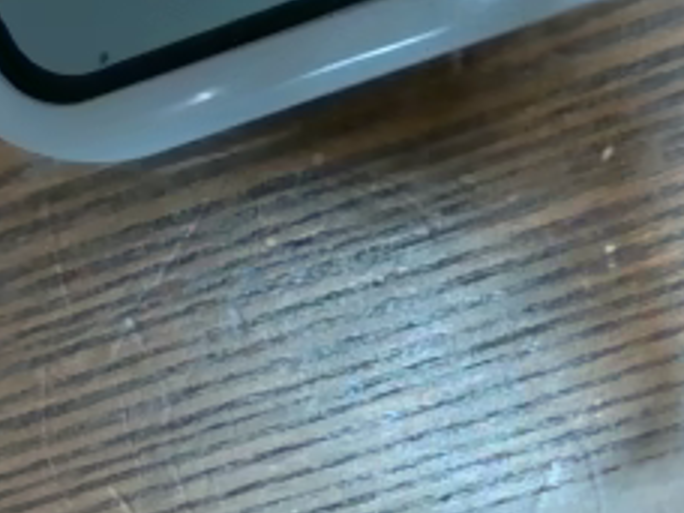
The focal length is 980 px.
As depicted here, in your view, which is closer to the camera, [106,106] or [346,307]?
[106,106]

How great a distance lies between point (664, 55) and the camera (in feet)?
0.295

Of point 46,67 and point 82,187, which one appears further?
point 82,187

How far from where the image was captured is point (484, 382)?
0.105m

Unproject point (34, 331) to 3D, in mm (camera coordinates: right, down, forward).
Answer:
(-31, 8, 99)

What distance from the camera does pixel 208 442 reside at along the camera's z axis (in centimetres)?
10.6

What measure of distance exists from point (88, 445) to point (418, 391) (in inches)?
1.44

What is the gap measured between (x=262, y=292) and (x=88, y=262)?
0.017m

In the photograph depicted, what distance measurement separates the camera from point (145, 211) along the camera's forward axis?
9.4 centimetres

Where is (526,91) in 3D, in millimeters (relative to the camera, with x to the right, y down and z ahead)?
(17, -15, 91)

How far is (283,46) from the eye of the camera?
72 millimetres

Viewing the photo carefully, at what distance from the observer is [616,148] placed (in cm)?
9.4

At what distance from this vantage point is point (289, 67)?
2.89 inches

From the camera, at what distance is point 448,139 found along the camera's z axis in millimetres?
92

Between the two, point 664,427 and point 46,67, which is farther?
point 664,427

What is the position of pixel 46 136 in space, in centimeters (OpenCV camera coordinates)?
(-2.2, -0.9, 7.5)

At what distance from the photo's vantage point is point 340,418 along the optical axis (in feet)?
0.348

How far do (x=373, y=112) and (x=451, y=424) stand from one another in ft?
0.121

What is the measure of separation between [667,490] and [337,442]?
0.040 m
